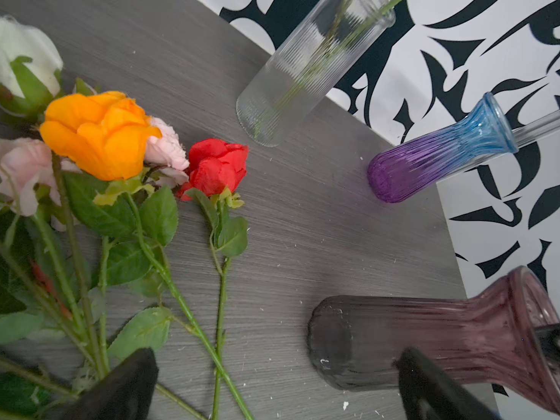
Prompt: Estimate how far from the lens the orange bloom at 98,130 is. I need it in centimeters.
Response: 17.1 cm

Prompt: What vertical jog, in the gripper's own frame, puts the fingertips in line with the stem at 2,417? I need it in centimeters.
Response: down by 7.2 cm

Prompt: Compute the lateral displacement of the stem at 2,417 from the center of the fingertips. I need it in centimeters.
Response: left by 15.3 cm

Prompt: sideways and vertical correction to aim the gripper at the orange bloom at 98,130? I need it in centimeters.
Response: left by 11.6 cm, up by 6.0 cm

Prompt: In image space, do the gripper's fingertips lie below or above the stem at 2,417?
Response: above

